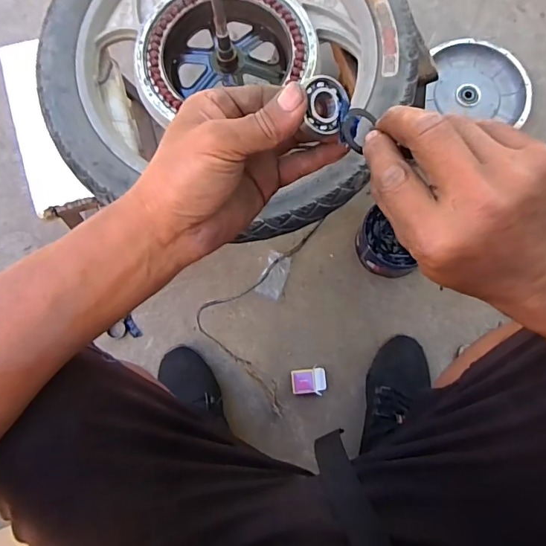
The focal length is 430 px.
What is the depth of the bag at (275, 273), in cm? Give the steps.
Opposite edges: (283, 254), (265, 296)
Actual size ≈ 8.3 cm
Size in the image = √((283 - 265)² + (296 - 254)²) = 46 px
Depth = focal length × actual size / size in the image = 430 × 8.3 / 46 = 77.6 cm
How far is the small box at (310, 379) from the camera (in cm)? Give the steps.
Opposite edges: (291, 382), (326, 382)
Actual size ≈ 6.1 cm
Size in the image = 326 - 291 = 35 px
Depth = focal length × actual size / size in the image = 430 × 6.1 / 35 = 74.9 cm
